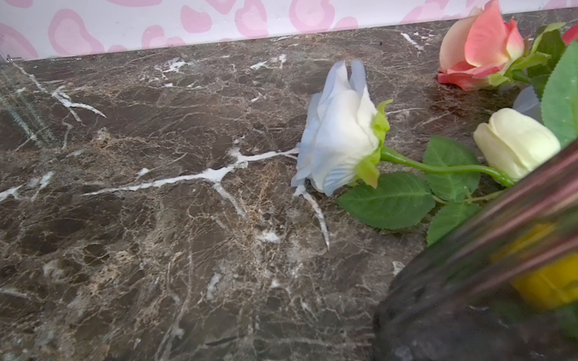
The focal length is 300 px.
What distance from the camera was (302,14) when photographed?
0.378 metres

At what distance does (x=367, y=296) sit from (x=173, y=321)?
4.43 inches

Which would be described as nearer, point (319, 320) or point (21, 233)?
point (319, 320)

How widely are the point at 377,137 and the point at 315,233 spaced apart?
0.224 feet

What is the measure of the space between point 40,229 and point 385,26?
1.304ft

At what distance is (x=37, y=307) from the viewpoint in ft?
0.526

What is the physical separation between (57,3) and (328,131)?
1.146 ft

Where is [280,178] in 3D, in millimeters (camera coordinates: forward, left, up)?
(227, 8, 1)

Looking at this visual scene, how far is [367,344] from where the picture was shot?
0.510 feet

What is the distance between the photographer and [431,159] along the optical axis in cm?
22.2

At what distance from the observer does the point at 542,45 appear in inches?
10.53

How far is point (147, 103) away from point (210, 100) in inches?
2.38

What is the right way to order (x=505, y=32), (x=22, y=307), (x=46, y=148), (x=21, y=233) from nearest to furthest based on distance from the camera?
(x=22, y=307), (x=21, y=233), (x=46, y=148), (x=505, y=32)

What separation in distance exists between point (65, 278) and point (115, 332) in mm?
52

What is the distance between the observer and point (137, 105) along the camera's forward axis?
0.920 feet

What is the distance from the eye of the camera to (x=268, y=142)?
0.252 m

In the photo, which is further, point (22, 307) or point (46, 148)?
point (46, 148)

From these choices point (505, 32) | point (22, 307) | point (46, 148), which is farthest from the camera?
point (505, 32)

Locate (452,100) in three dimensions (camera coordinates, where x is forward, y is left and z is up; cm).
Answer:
(29.1, -14.8, 6.7)

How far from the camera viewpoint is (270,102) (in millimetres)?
285

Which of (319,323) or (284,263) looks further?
(284,263)

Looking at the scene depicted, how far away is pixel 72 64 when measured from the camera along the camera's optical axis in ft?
1.072

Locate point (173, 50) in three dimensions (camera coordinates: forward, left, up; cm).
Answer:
(34.6, 13.4, 14.0)
